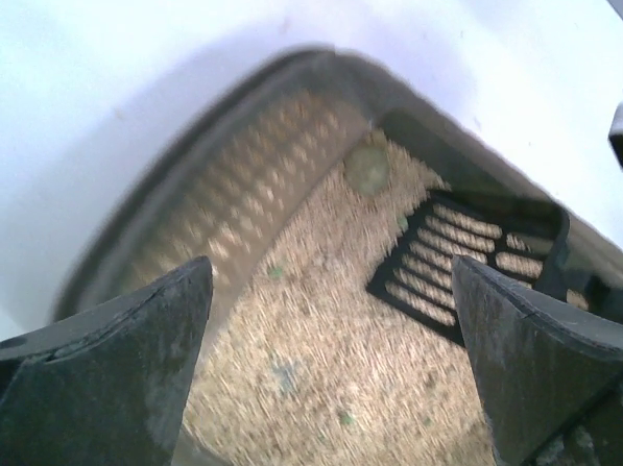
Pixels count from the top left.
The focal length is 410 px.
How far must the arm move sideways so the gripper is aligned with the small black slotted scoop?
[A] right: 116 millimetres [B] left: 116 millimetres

[A]

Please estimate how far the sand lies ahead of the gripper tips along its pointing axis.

10 millimetres

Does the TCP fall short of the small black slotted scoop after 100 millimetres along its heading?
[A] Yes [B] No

[B]

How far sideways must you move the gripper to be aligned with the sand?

left: 10 millimetres

